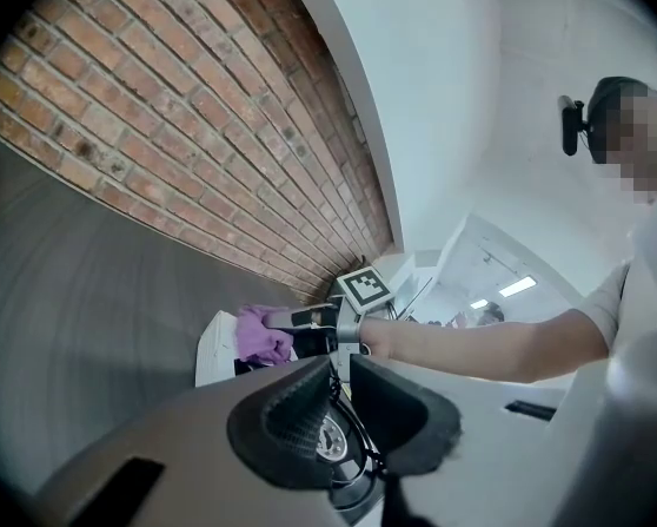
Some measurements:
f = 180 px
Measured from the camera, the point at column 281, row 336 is 23.2 centimeters away.
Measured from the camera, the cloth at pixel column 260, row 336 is 23.0 centimeters away.
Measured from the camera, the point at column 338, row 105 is 48.6 centimeters away.
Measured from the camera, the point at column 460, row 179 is 127.4 centimeters away.
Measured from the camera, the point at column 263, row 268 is 70.9 centimeters away.
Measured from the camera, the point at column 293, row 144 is 49.4 centimeters away.
